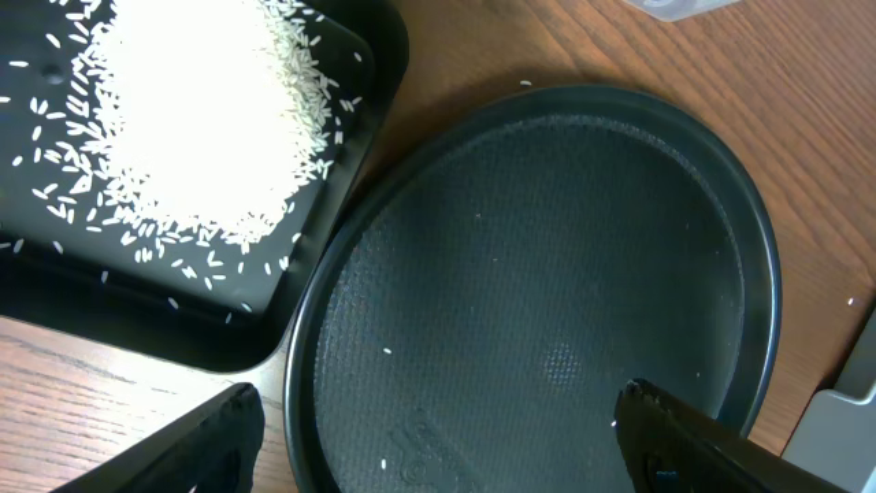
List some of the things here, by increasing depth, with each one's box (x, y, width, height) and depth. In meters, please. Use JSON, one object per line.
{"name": "black rectangular tray", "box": [0, 0, 408, 372], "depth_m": 0.209}
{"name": "black round tray", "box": [285, 86, 495, 407], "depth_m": 0.282}

